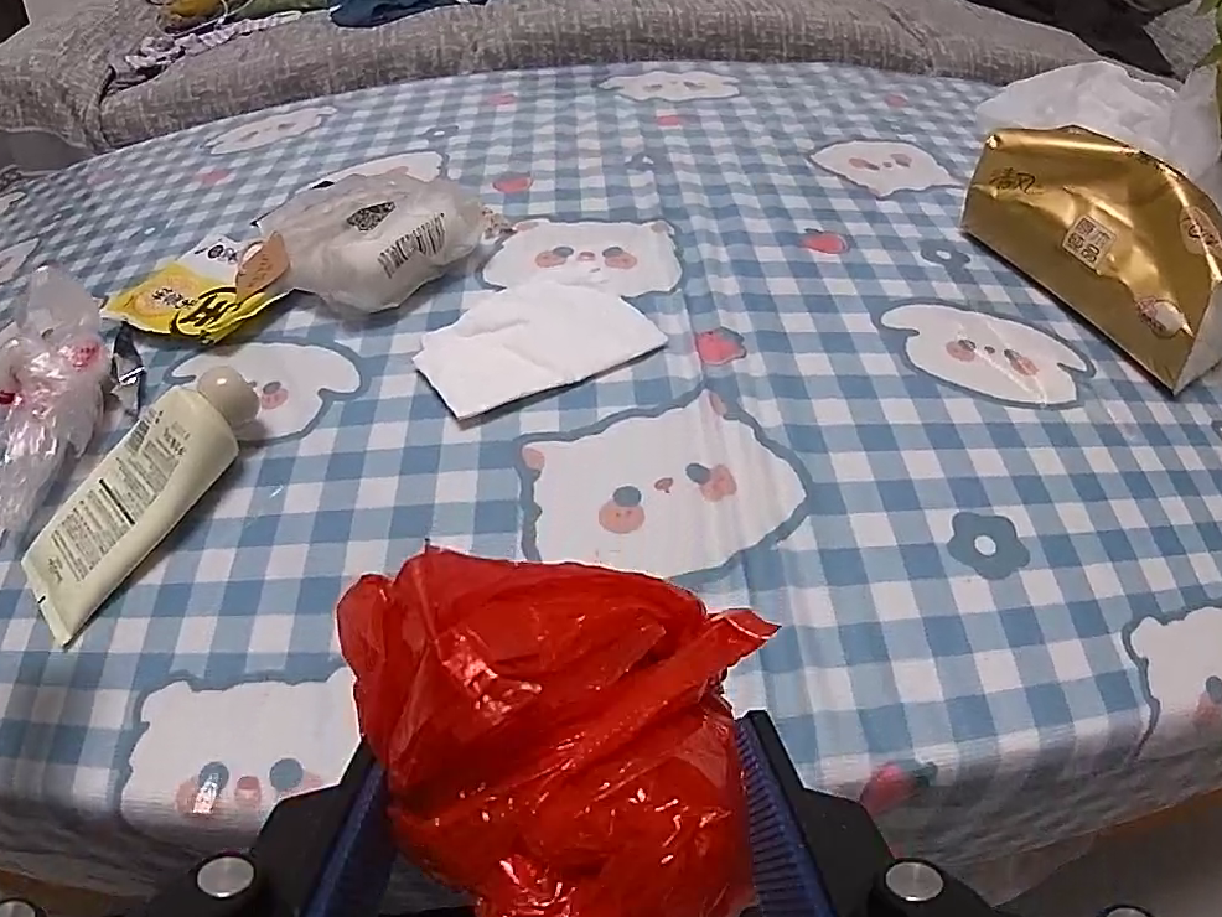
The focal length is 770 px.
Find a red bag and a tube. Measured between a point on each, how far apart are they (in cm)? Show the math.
Red bag: pixel (542, 713), depth ≈ 9.5 cm
Tube: pixel (184, 445), depth ≈ 25.7 cm
Offset in the image plane ≈ 15.4 cm
Depth offset = 25.7 - 9.5 = 16.2 cm
Straight-line distance = √(offset in the image plane² + depth offset²) = √(15.4² + 16.2²) = 22.4 cm
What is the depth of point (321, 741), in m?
0.215
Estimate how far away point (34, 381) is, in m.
0.270
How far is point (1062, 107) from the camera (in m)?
0.394
